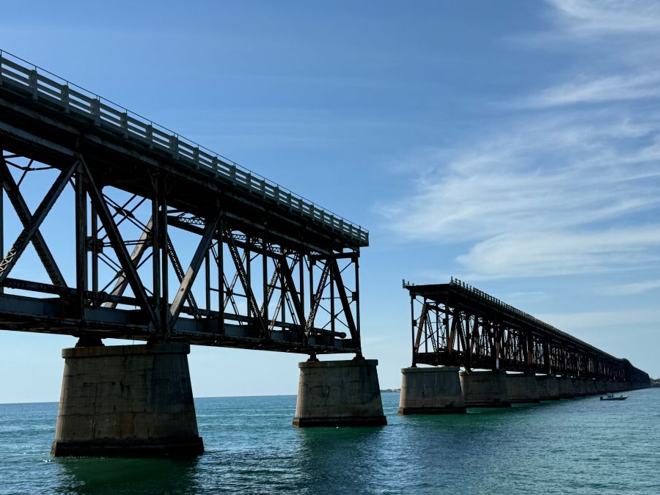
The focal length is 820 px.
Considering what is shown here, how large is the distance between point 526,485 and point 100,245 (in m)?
20.3

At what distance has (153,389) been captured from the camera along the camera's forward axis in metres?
34.5

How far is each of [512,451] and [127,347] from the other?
894 inches

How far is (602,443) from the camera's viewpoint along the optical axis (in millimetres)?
52332

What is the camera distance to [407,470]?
36.9 m

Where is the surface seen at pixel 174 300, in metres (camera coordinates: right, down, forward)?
(-7.36, 2.51, 39.11)

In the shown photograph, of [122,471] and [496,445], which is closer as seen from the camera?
[122,471]

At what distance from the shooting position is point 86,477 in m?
31.5

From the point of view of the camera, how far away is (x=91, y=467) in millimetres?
33158

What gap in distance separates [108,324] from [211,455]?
578 inches

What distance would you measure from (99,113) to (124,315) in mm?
8496

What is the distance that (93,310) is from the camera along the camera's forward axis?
106 feet

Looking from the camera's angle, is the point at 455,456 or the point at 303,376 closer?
the point at 455,456

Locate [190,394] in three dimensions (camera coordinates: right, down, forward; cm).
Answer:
(-612, 646, 3609)

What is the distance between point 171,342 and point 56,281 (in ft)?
23.3

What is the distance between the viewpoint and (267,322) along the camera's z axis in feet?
163

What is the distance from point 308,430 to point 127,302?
27.5 m

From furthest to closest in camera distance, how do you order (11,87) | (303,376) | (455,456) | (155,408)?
(303,376)
(455,456)
(155,408)
(11,87)

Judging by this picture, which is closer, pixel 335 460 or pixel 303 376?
pixel 335 460

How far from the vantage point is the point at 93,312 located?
3228cm

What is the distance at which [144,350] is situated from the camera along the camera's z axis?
34891 mm

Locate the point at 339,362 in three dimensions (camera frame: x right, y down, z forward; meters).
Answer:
(0.71, 8.30, 59.31)

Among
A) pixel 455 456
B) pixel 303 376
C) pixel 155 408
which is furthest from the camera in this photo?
pixel 303 376
